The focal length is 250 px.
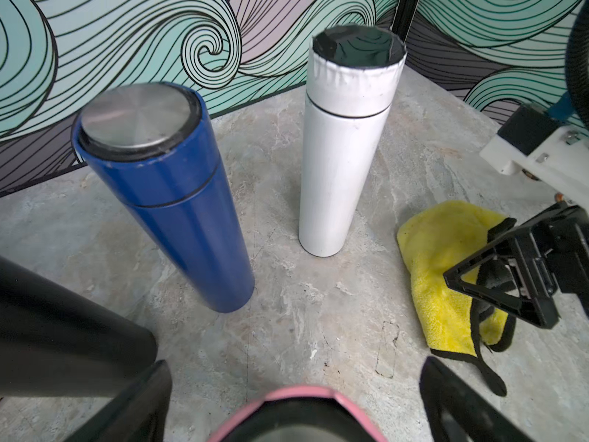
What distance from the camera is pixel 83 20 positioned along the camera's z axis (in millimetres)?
340

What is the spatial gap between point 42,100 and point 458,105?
732 mm

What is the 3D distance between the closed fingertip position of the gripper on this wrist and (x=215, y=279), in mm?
137

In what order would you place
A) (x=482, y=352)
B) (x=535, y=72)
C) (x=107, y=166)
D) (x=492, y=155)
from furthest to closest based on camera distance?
(x=535, y=72) → (x=482, y=352) → (x=492, y=155) → (x=107, y=166)

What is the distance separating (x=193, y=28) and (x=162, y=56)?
6.7 cm

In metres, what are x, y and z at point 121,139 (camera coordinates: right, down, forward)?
(-0.079, -0.035, 0.114)

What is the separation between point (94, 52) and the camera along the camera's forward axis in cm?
36.7

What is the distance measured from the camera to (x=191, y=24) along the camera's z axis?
16.17 inches

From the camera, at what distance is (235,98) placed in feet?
1.731

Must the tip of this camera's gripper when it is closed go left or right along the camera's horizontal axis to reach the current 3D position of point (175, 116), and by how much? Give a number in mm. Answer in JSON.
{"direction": "left", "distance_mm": 60}

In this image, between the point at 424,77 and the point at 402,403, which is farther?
the point at 424,77

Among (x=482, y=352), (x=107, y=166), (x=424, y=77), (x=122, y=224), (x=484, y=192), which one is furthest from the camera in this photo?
(x=424, y=77)

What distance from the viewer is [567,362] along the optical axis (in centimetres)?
26.8

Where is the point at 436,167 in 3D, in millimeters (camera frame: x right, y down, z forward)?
(244, -85, 426)

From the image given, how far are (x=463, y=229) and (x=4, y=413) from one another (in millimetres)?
511

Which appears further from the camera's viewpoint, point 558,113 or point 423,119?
point 423,119

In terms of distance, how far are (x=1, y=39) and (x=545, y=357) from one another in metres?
0.734

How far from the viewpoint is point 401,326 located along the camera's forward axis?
286 millimetres

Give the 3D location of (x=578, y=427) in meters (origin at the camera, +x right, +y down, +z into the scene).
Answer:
(0.280, 0.191, 0.238)

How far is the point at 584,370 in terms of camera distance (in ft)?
0.869

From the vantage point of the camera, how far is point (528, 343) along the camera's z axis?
0.911 feet

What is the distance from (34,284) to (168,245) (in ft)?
0.250

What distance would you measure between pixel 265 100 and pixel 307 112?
373 millimetres

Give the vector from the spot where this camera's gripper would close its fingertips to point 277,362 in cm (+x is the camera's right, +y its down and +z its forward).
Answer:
(-1.9, 9.1, 17.1)

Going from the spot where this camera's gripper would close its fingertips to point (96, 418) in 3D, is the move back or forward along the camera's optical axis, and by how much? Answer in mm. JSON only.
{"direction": "back", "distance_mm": 28}

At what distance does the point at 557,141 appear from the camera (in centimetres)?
18.3

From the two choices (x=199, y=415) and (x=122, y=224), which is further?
(x=122, y=224)
